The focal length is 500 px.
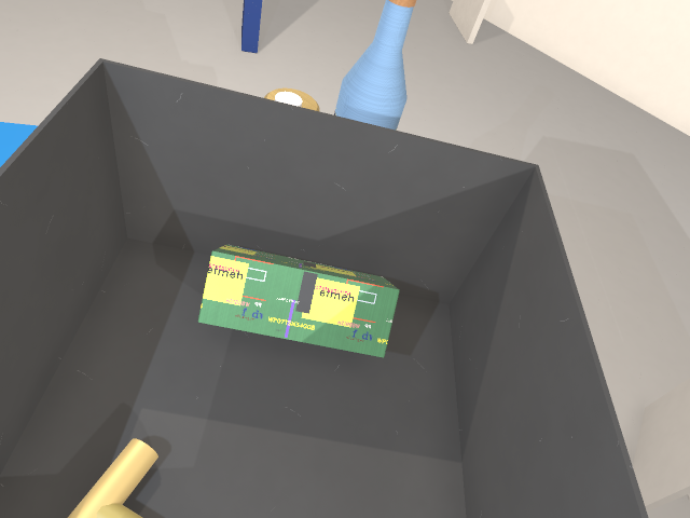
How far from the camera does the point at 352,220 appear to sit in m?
0.531

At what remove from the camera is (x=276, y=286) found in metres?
0.458

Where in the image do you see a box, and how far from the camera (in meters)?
(298, 300), 0.462 meters

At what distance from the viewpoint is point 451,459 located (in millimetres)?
487

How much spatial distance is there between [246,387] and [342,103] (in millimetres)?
322

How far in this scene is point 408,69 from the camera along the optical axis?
2.545 m

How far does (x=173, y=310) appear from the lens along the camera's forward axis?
1.733ft

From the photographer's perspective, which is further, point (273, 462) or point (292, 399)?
point (292, 399)

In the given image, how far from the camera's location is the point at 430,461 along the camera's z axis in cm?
48.1

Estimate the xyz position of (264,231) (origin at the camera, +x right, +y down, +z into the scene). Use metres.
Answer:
(-0.089, -0.030, 0.553)

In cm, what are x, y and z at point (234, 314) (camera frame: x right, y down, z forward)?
(-10.1, 5.1, 45.7)

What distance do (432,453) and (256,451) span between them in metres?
0.171

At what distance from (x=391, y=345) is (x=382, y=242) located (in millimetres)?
117

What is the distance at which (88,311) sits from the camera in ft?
1.659

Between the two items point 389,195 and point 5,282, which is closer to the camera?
point 5,282

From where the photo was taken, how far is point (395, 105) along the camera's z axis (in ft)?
1.787

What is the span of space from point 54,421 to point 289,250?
278 mm
